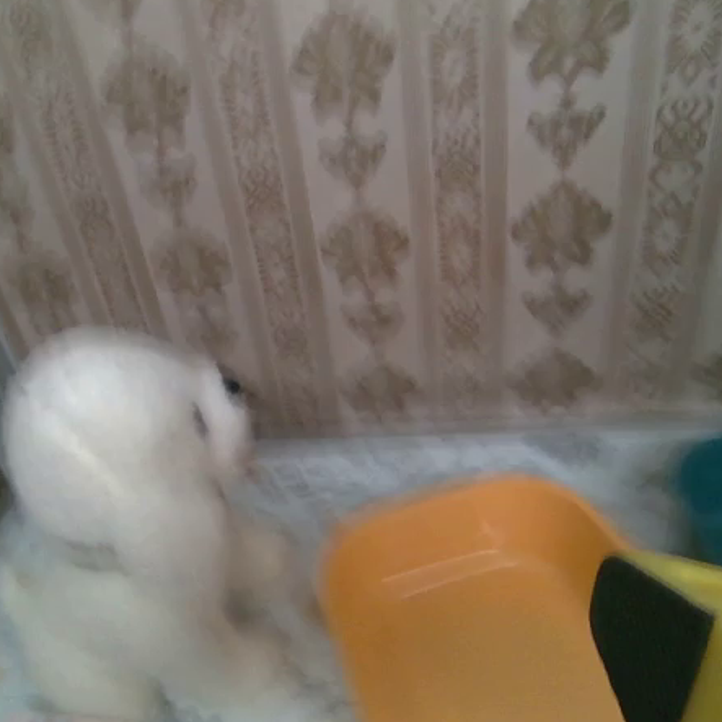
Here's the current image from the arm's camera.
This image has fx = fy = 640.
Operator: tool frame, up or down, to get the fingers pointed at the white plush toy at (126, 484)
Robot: down
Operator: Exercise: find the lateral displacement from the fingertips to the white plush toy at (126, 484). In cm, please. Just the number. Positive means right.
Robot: -6.7
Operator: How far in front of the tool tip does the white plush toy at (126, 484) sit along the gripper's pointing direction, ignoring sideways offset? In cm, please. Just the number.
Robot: 16.1
